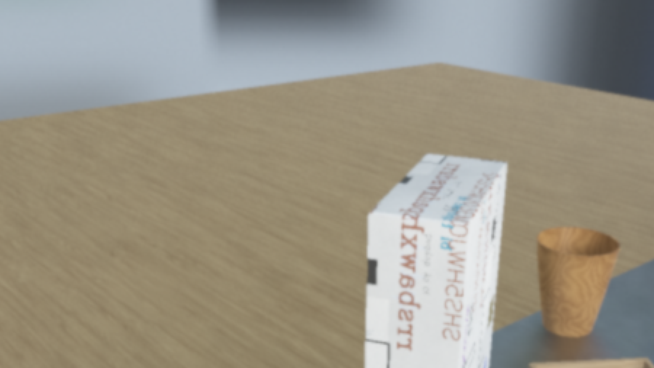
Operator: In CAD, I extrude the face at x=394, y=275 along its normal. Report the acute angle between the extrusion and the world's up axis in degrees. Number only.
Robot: 90
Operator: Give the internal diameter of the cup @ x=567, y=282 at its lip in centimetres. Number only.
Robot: 6
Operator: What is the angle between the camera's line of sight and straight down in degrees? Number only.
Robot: 73
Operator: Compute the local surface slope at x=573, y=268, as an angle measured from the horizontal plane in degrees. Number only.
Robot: 82
